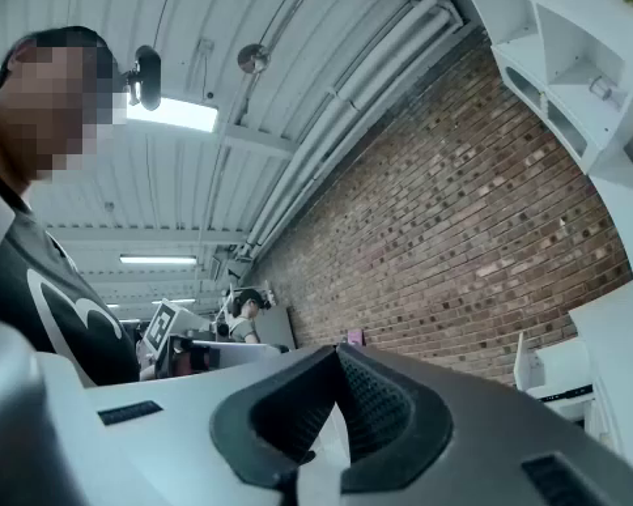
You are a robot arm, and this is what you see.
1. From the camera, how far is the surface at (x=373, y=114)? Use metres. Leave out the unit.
1.42
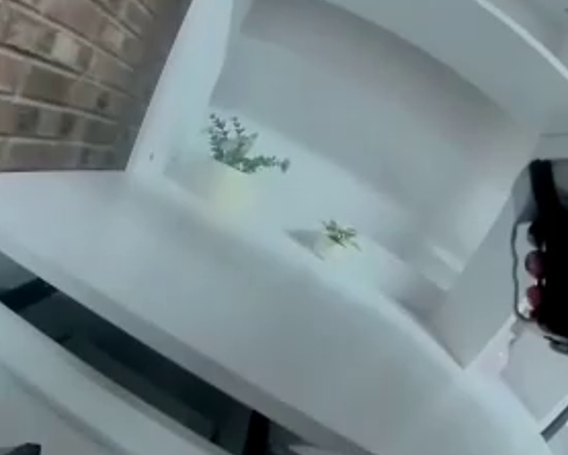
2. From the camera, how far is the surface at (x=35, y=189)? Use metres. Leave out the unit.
0.24
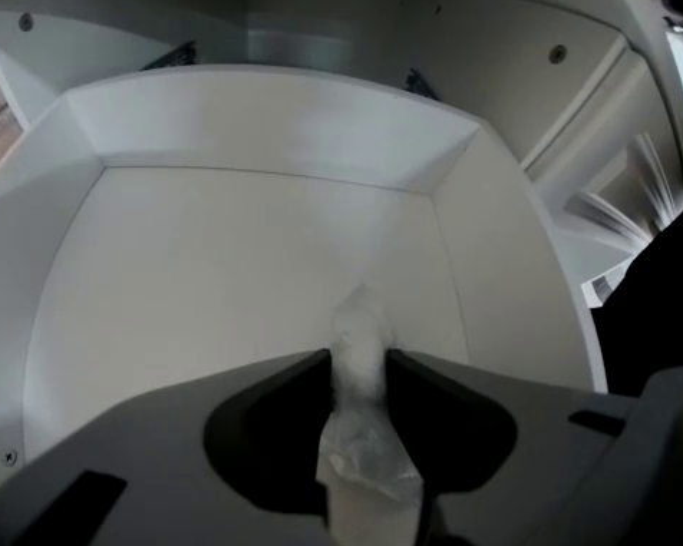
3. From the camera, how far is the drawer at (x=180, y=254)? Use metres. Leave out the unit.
0.13
